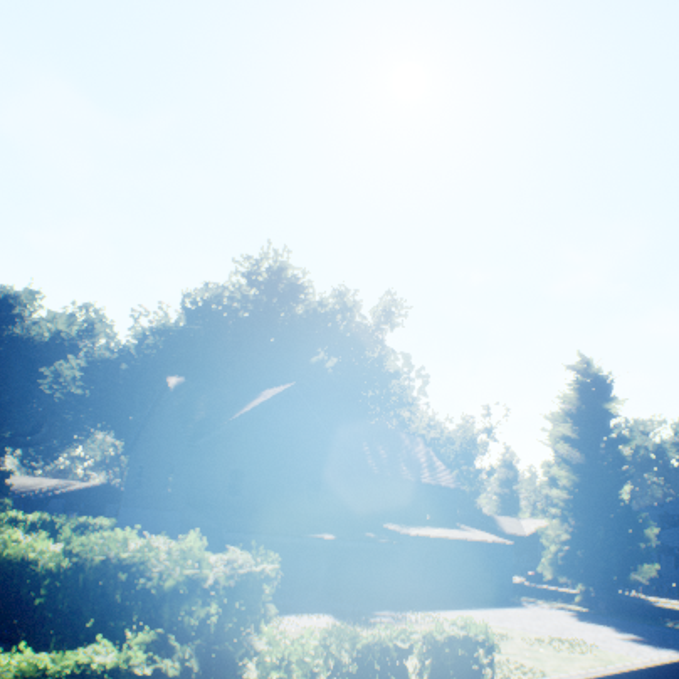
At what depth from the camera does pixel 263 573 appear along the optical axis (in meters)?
9.05

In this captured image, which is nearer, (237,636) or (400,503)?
(237,636)

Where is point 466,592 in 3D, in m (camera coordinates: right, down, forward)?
(7.51, 15.06, 29.99)

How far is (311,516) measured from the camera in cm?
3009

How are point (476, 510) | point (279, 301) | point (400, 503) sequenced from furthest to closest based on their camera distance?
point (476, 510), point (279, 301), point (400, 503)

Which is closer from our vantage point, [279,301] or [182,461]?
[182,461]

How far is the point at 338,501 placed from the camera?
3202 cm

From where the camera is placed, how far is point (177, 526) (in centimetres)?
2657

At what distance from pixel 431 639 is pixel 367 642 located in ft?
5.23

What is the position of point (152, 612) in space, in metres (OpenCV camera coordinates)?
(-3.17, 4.73, 9.11)

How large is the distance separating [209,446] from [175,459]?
2.52 m

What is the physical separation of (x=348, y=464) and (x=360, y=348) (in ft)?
69.8

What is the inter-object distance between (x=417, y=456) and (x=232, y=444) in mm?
16421

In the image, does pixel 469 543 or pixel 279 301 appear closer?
pixel 469 543

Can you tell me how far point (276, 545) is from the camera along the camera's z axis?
29028mm

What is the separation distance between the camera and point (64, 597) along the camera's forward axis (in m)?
11.6

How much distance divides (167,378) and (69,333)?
3606cm

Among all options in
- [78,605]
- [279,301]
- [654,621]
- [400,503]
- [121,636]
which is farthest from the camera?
[279,301]

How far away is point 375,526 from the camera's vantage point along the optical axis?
29643mm

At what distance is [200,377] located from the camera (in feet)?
141

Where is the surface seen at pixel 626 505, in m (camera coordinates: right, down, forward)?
(18.14, 10.62, 31.84)

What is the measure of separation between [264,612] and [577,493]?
2813cm

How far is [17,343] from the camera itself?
2297 inches
